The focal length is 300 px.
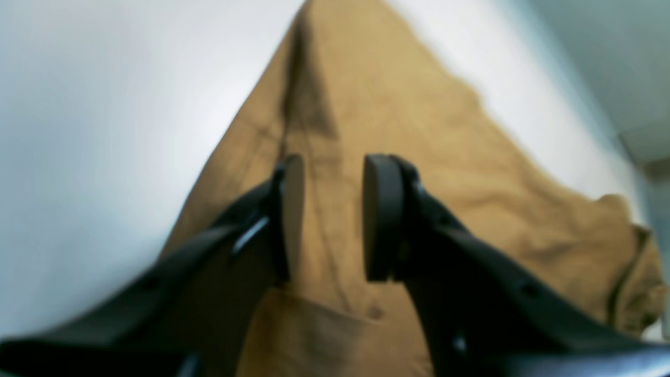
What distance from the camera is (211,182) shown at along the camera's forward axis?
0.479 feet

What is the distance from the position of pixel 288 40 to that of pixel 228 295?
0.18m

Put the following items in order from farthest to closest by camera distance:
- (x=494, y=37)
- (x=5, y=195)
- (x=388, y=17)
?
(x=494, y=37)
(x=388, y=17)
(x=5, y=195)

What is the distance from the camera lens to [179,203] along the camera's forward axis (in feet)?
0.44

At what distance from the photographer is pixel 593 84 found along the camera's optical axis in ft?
1.66

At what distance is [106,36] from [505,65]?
41.7cm

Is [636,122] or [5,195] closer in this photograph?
[5,195]

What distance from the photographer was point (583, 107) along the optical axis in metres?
0.52

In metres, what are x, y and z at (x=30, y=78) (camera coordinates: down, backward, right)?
(-0.045, -0.121, -0.124)

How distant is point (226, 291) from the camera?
7.3 cm

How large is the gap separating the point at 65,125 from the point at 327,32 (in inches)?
6.62

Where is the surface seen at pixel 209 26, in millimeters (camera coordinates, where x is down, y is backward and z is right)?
(-93, -173, -72)

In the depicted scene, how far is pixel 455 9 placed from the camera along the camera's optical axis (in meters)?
0.35

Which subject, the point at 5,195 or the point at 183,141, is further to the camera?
the point at 183,141

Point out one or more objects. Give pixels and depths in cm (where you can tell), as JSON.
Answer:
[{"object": "t-shirt", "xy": [397, 134]}, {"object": "white worktop", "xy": [88, 112], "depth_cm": 12.8}]

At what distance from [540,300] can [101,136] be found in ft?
0.53

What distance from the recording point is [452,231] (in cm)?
7.9

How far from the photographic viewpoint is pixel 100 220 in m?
0.12
